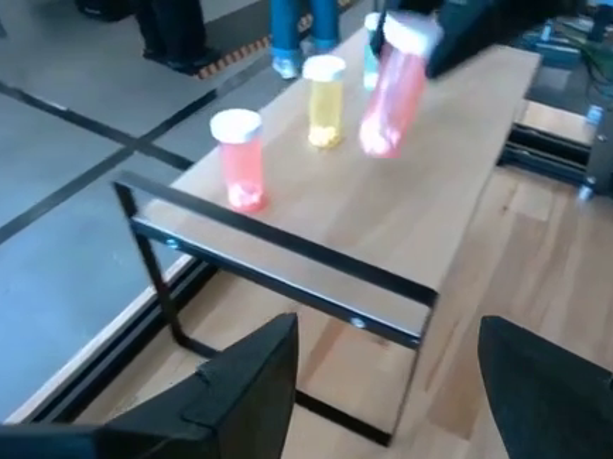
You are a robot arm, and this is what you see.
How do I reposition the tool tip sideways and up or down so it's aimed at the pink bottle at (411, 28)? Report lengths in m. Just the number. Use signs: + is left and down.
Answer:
(-0.014, -0.081)
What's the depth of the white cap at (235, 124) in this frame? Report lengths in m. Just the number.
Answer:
0.263
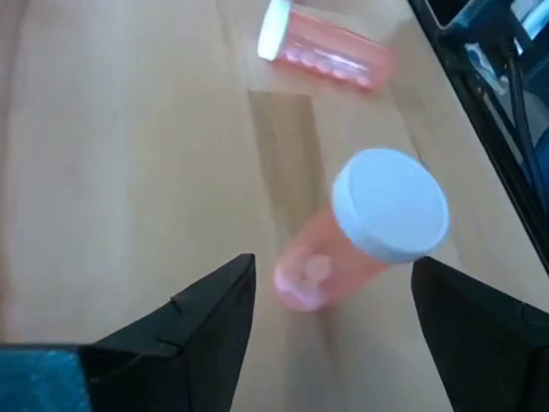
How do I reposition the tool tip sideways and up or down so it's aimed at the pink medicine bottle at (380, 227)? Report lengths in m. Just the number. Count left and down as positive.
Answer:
(-0.005, -0.025)
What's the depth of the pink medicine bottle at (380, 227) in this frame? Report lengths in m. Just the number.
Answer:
0.078
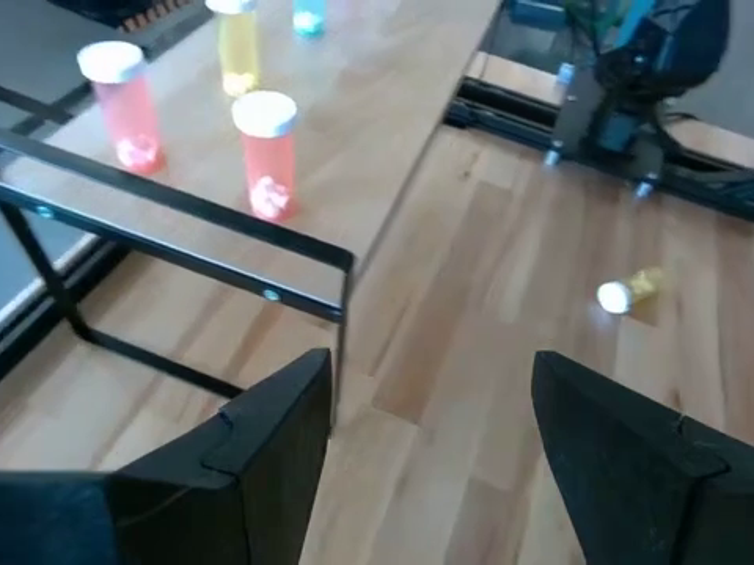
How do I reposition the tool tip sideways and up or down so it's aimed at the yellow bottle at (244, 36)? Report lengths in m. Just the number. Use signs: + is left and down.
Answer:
(0.103, -0.093)
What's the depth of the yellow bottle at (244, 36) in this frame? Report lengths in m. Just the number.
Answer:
0.308
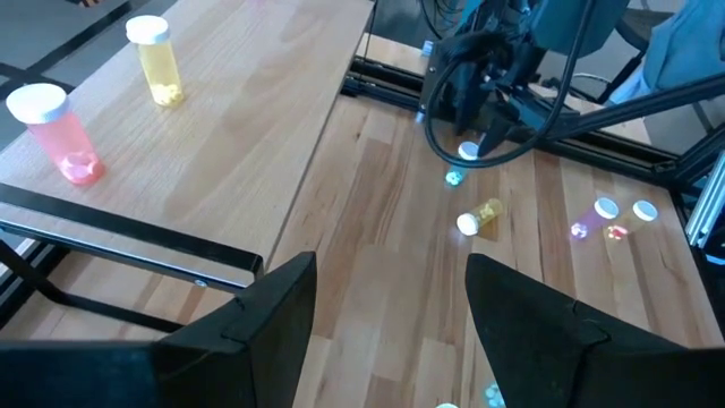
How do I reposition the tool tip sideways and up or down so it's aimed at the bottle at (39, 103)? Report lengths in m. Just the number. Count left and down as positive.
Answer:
(0.190, -0.041)
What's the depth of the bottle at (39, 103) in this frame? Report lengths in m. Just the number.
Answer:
0.199
